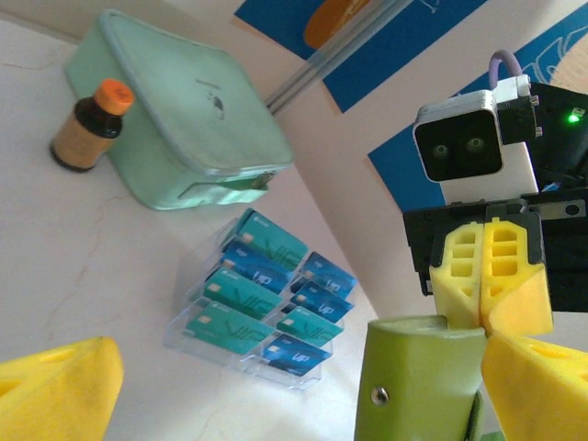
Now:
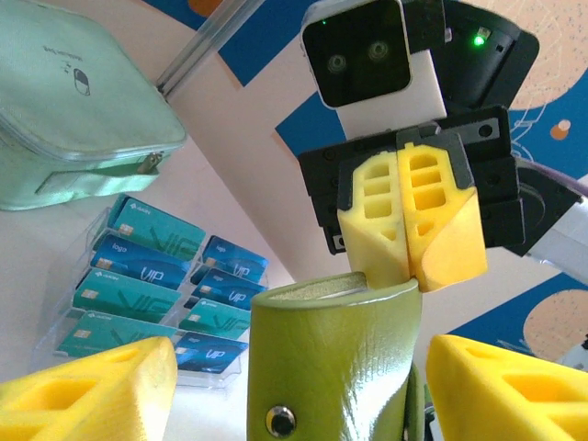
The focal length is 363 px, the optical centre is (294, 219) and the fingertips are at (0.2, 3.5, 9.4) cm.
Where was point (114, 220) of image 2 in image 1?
[240, 228]
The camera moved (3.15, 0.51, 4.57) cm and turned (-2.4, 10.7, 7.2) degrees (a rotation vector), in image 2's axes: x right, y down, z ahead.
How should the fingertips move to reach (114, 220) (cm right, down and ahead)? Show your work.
Same point in image 1: (240, 228)
Lens distortion: small
Corrected for the turn = (240, 228) rotated by (2.4, -10.7, -7.2) degrees = (169, 224)
Parallax in x = 169 − 114 = 55 px
Pixels from centre = 169 − 294 = -125 px
Depth = (focal length × move right − pixels from centre × move ahead) ÷ parallax = (363 × 3.15 − (-125) × 4.57) ÷ 55 = (1143.45 − (-571.25)) ÷ 55 = 1714.7 ÷ 55 = 31.2 cm
Right of the camera ≈ -15.7 cm
Down from the camera ≈ 0.0 cm
From the fingertips = (right, down, depth) − fingertips = (-15.7, 0.0, 31.2) − (0.2, 3.5, 9.4) = (-15.9, -3.5, 21.8) cm
Is that point where the fingertips would close? no
